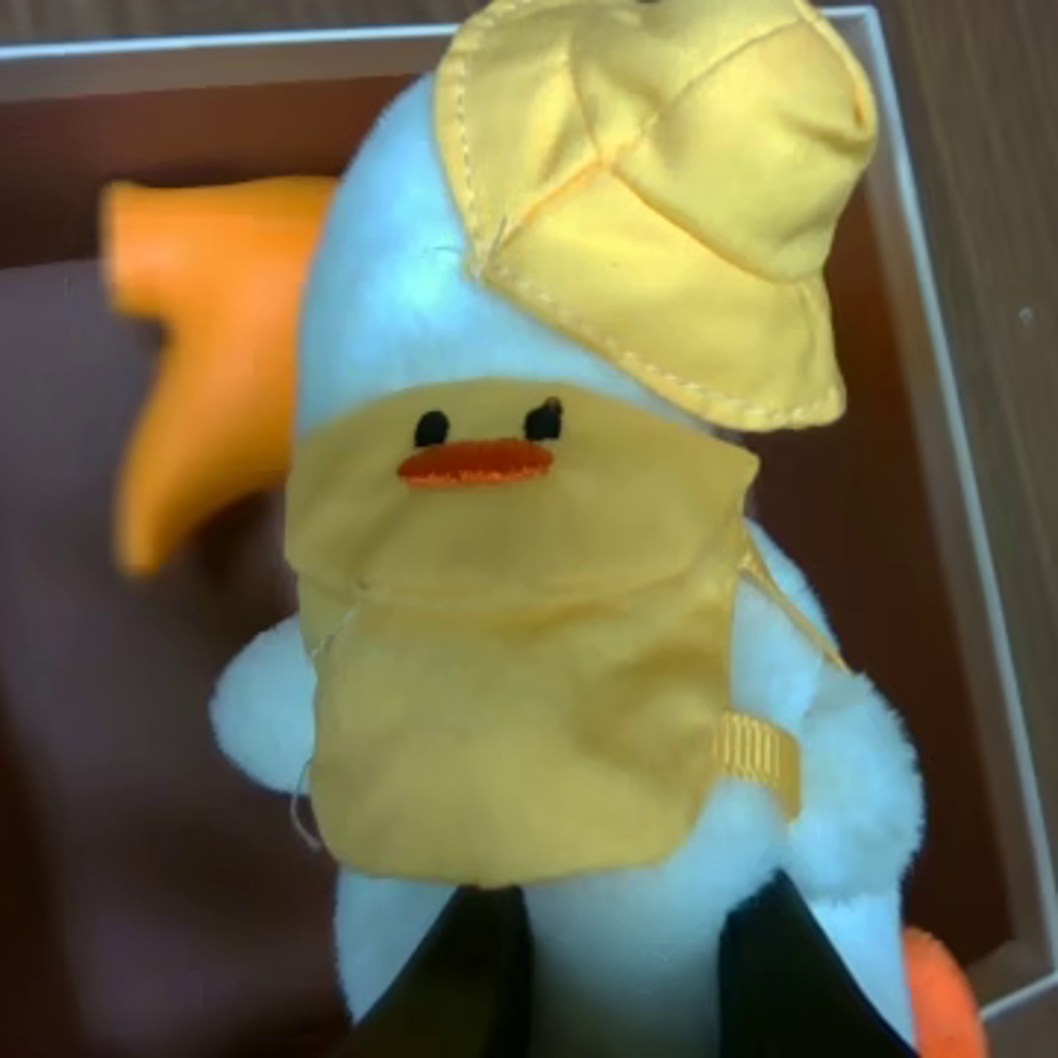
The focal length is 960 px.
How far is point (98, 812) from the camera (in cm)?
21.4
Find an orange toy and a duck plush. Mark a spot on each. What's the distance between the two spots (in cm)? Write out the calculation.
Orange toy: pixel (207, 251), depth ≈ 17.6 cm
Duck plush: pixel (553, 700), depth ≈ 7.3 cm
Offset in the image plane ≈ 9.6 cm
Depth offset = 17.6 - 7.3 = 10.3 cm
Total distance = √(offset in the image plane² + depth offset²) = √(9.6² + 10.3²) = 14.1 cm
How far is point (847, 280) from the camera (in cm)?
20.5
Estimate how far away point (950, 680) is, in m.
0.20
